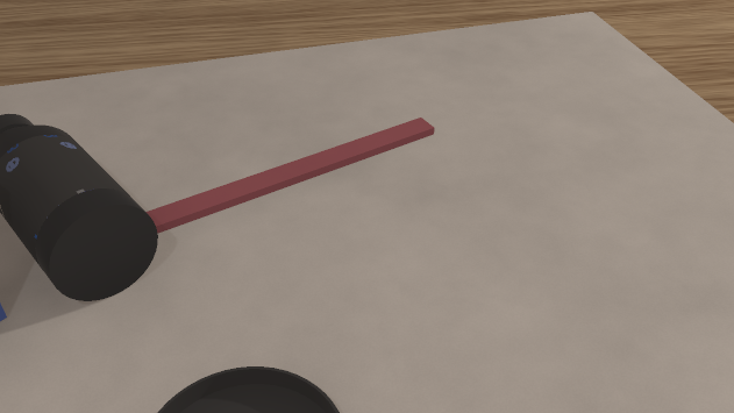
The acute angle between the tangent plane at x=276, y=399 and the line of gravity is 90 degrees.
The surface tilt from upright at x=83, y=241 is 0 degrees.
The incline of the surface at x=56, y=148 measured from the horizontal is 18 degrees.
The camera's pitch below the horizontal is 39 degrees.
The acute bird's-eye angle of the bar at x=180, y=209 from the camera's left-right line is 32 degrees.
